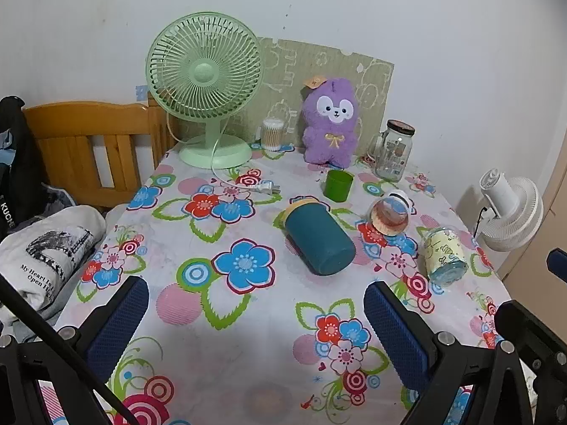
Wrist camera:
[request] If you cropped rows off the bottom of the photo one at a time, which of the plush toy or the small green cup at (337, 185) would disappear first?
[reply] the small green cup
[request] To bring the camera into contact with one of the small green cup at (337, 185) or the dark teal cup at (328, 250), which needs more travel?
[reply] the small green cup
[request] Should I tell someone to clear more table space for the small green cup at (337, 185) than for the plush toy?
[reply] no
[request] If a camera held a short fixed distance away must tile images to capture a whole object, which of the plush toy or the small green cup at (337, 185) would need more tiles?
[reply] the plush toy
